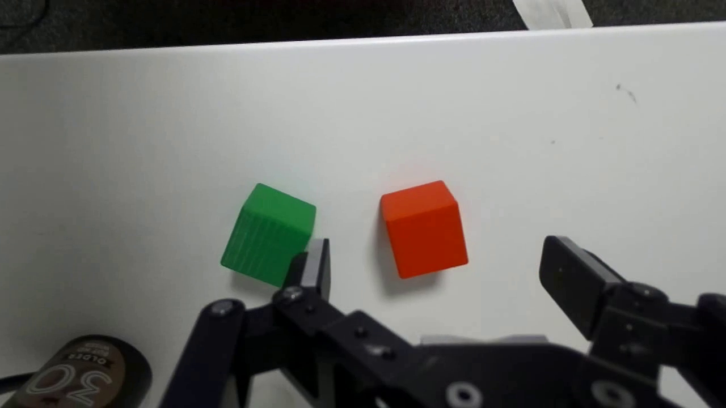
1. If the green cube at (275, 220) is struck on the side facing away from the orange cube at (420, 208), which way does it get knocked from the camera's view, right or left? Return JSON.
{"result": "right"}
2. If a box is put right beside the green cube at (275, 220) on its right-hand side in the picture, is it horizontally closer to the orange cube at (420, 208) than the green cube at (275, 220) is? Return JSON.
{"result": "yes"}
